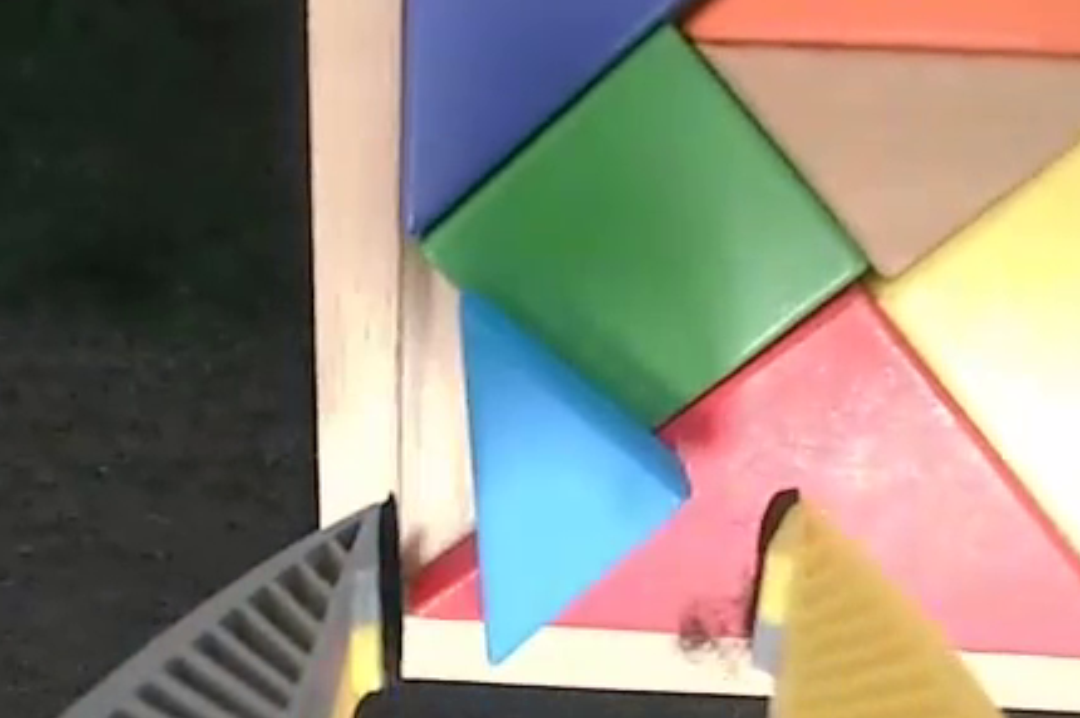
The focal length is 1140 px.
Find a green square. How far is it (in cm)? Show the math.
Position in the image: (649, 234)
Endpoints: (543, 132), (743, 361)
Apparent size = √((743 - 543)² + (361 - 132)²) = 304 px
Actual size ≈ 3.5 cm
Depth = focal length × actual size / apparent size = 1140 × 3.5 / 304 = 13.1 cm
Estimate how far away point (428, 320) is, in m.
0.136
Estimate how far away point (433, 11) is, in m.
0.117
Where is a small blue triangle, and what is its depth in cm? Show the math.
Position in the image: (576, 480)
Endpoints: (475, 478), (680, 463)
Apparent size = √((680 - 475)² + (478 - 463)²) = 206 px
Actual size ≈ 2.4 cm
Depth = focal length × actual size / apparent size = 1140 × 2.4 / 206 = 13.3 cm
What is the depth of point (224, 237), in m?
0.135
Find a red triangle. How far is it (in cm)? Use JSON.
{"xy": [840, 417], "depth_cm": 13.7}
